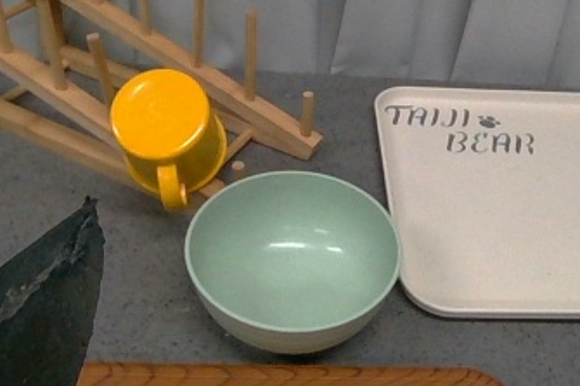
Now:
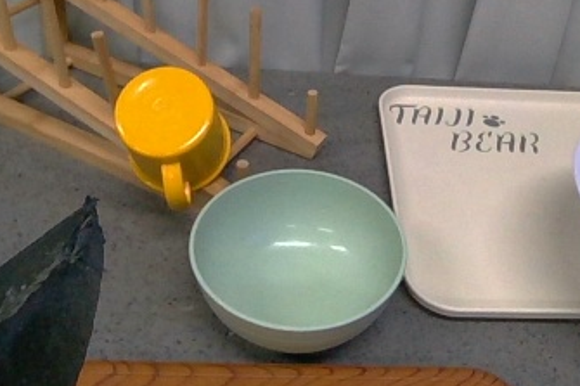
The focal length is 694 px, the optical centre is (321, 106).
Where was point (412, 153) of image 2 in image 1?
[408, 154]
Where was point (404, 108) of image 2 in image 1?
[400, 109]
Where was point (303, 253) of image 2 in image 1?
[299, 254]
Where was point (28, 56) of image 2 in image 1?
[24, 58]
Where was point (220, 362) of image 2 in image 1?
[216, 363]
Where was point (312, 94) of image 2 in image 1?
[308, 95]
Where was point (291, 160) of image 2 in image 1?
[287, 161]
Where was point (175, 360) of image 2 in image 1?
[171, 362]
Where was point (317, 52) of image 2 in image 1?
[313, 54]
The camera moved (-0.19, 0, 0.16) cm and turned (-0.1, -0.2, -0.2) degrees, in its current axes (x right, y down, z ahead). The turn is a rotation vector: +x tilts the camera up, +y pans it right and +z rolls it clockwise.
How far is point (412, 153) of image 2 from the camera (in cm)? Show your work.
Match in image 1: (408, 154)
Lens distortion: small
With the camera's turn undone = (408, 154) rotated by (0.1, 0.2, 0.2) degrees = (410, 153)
Shift in x = 410 - 412 = -2 px, too small to triangulate
Depth ~ 61.9 cm
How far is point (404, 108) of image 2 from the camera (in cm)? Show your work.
Match in image 1: (400, 109)
Lens distortion: small
With the camera's turn undone = (400, 109) rotated by (0.1, 0.2, 0.2) degrees = (402, 108)
Shift in x = 402 - 404 = -2 px, too small to triangulate
Depth ~ 68.1 cm
